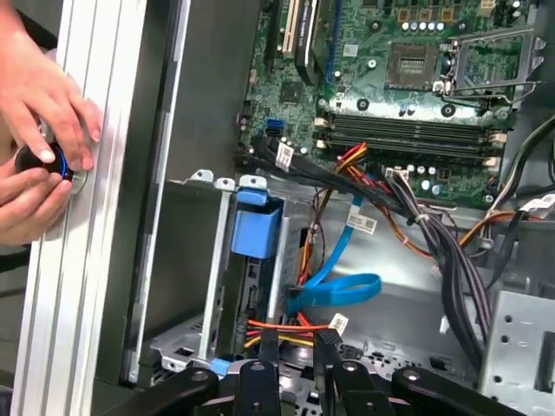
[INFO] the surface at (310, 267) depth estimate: 328 mm.
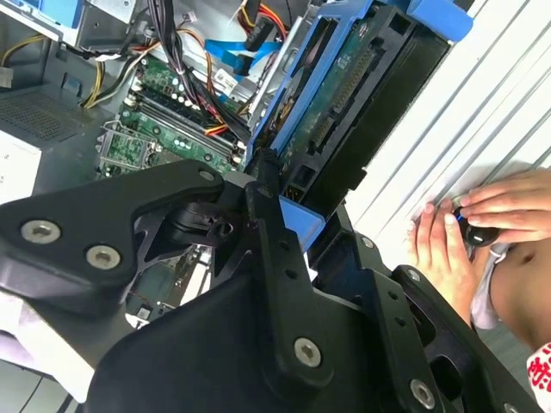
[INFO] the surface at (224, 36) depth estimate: 409 mm.
